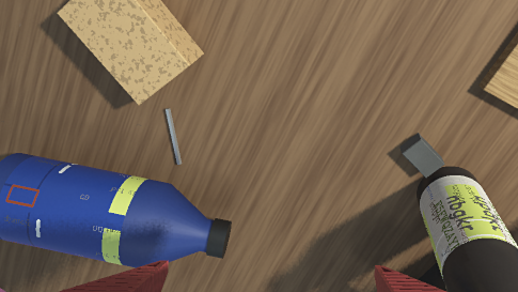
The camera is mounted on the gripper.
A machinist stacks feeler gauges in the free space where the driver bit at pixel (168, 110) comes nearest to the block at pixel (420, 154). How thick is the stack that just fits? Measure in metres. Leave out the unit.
0.184
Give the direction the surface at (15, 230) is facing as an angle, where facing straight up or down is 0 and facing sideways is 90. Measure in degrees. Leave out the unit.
6
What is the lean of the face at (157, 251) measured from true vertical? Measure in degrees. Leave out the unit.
59
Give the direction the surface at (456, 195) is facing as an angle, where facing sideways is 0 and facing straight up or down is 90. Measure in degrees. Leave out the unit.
0
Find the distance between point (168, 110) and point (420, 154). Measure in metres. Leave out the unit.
0.204
